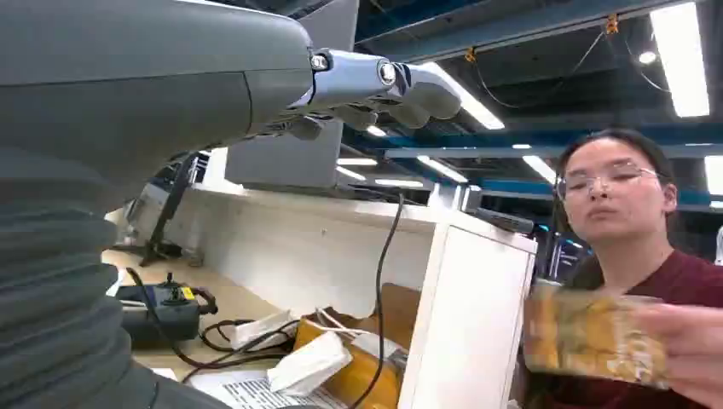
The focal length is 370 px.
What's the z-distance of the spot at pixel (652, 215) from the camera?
Roughly 54.0 centimeters
